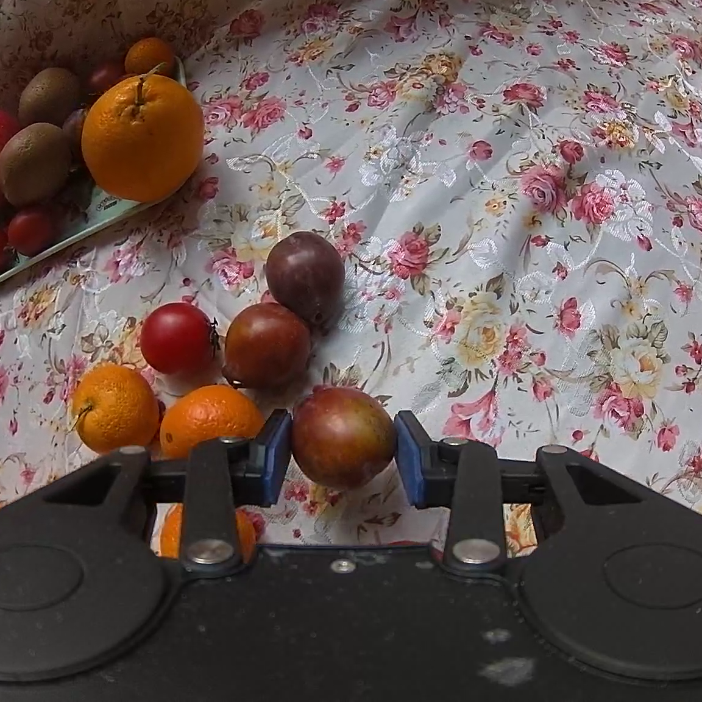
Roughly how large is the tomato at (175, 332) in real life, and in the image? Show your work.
True span: about 3.1 cm
Endpoints: (173, 302), (178, 374)
Span in pixels = sqrt((178 - 173)^2 + (374 - 302)^2) = 72 px
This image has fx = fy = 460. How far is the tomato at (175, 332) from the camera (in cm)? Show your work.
Distance from the camera = focal length * true span / span in pixels = 460 * 3.1 / 72 = 19.8 cm
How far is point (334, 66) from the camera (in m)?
0.26
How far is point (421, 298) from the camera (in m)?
0.20
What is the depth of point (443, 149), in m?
0.23
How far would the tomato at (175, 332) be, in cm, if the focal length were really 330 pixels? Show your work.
Distance from the camera = focal length * true span / span in pixels = 330 * 3.1 / 72 = 14.2 cm
